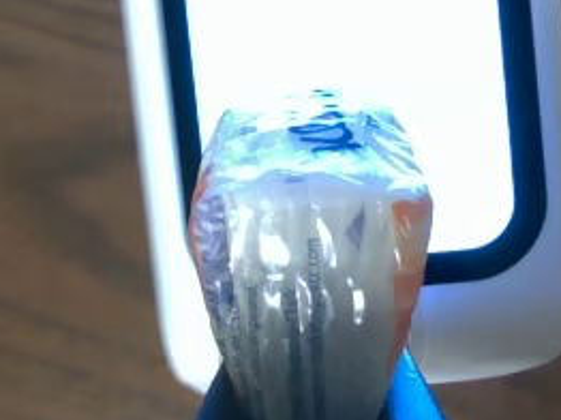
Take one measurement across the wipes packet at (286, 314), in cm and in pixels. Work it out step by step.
Physical size ≈ 2.1 cm
Edge pixels: (206, 304), (407, 331)
Size in the image = √((407 - 206)² + (331 - 304)²) = 203 px
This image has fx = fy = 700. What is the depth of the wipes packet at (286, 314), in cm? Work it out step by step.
Depth = focal length × physical size / size in the image = 700 × 2.1 / 203 = 7.2 cm
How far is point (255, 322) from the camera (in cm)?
7.1
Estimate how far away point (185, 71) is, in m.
0.140
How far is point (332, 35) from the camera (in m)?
0.139
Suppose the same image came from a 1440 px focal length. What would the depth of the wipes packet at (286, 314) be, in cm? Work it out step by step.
Depth = focal length × physical size / size in the image = 1440 × 2.1 / 203 = 14.9 cm
